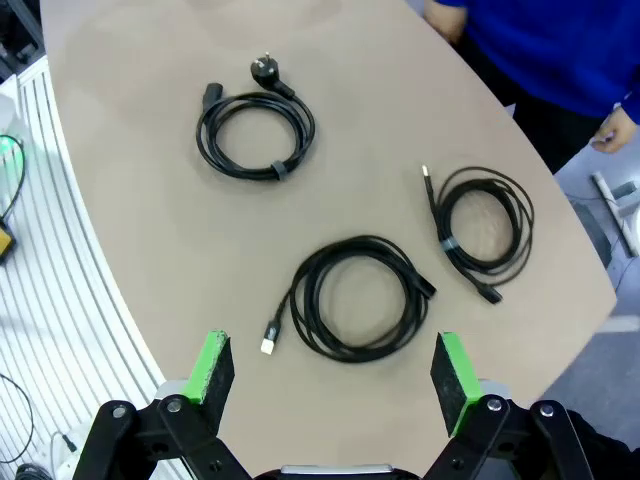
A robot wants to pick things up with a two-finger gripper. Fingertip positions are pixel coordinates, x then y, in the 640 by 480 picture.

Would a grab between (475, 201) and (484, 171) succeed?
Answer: Yes

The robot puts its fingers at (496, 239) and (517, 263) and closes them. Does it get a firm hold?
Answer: Yes

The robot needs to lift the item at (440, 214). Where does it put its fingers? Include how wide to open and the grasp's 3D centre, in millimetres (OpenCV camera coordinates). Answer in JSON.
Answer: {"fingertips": [[437, 185], [462, 212]], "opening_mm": 47, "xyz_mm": [164, -62, 439]}

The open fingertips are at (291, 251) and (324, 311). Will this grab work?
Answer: No

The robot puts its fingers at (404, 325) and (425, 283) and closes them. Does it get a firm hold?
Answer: No

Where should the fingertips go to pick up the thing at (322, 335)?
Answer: [[276, 299], [333, 295]]

